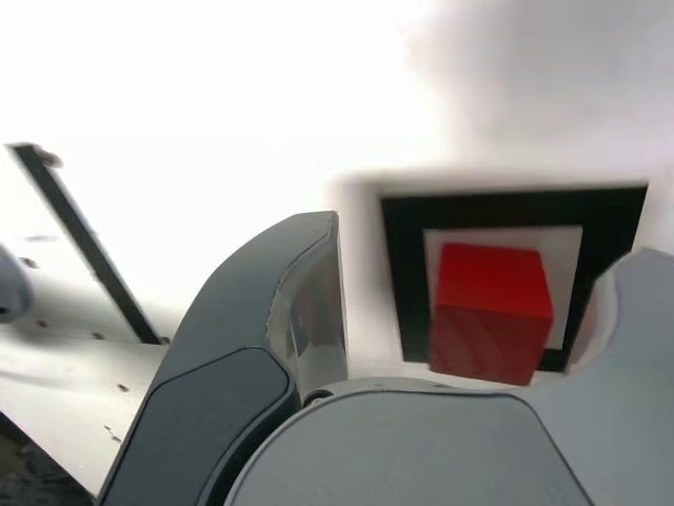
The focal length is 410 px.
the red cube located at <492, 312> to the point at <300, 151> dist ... 10 cm
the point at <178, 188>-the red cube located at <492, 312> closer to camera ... the red cube located at <492, 312>
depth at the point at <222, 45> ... 15 cm
